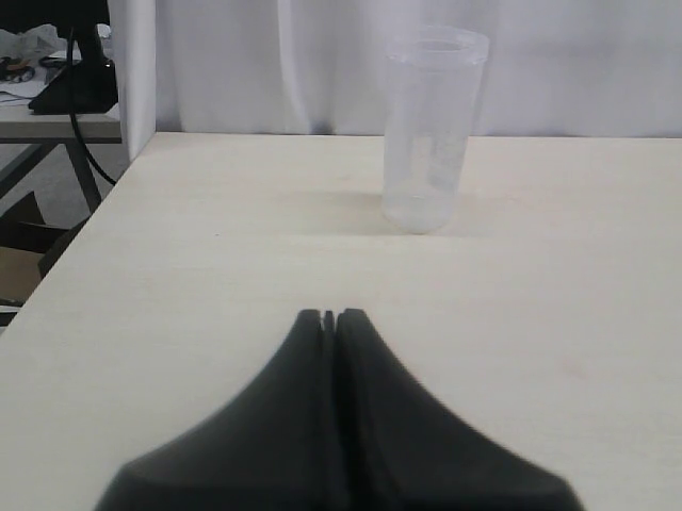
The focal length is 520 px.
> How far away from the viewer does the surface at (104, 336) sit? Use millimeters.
I'd say 380 millimeters.
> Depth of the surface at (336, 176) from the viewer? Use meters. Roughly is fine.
About 0.59 meters from the camera.
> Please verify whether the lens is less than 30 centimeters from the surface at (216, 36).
no
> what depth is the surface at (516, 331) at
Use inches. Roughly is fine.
Depth: 15 inches.
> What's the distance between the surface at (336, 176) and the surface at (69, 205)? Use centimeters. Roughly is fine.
roughly 176 centimeters
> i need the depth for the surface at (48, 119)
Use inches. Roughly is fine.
The surface at (48, 119) sits about 29 inches away.
